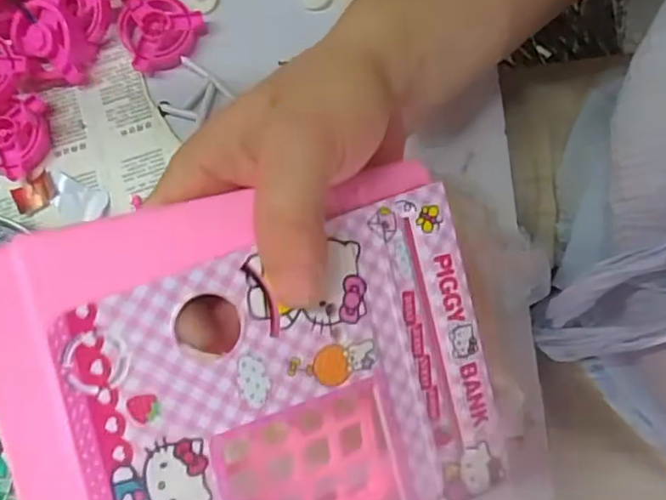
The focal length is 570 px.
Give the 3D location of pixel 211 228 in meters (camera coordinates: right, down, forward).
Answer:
(-0.040, -0.007, 0.185)

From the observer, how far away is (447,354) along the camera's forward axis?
21.3 centimetres

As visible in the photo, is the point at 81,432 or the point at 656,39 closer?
the point at 81,432

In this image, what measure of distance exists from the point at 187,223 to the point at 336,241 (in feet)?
0.17

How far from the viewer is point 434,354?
0.692 ft

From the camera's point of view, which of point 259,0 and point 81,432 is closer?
point 81,432

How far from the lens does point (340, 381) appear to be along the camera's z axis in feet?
0.64

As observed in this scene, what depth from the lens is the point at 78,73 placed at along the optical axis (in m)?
0.36

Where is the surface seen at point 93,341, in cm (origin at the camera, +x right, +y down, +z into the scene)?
(-7.0, 2.6, 16.4)

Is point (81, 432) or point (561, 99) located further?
point (561, 99)

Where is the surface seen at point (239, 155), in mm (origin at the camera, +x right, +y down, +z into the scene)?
(-32, -32, 190)

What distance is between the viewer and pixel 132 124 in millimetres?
369

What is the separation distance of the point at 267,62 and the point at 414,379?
0.25 meters

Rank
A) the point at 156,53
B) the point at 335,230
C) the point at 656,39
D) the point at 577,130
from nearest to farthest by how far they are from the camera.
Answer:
1. the point at 335,230
2. the point at 656,39
3. the point at 156,53
4. the point at 577,130

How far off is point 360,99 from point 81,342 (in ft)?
0.39

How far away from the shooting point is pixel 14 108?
35.4 centimetres

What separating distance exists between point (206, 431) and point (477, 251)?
19.7cm

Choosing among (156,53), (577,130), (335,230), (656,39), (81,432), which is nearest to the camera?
(81,432)

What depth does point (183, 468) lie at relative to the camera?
17.3cm

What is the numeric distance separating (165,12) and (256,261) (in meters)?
0.27

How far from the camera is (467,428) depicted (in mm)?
215

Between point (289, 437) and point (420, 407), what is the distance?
4.8cm

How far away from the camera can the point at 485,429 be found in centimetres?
21.6
